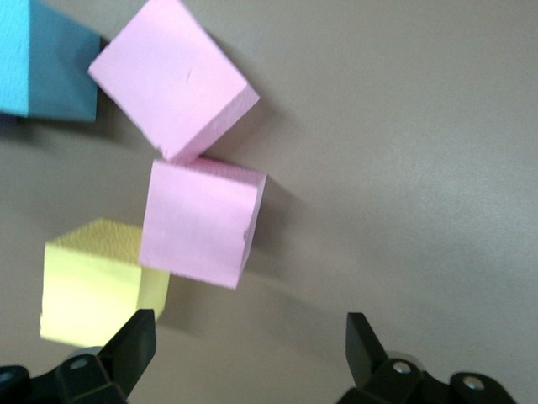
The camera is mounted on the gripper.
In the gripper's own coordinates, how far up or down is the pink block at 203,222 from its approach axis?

Go 2.0 in up.

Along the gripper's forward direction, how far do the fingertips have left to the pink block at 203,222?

1.0 in in the pointing direction.

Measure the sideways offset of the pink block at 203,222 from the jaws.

About 1.1 in to the left, I think.

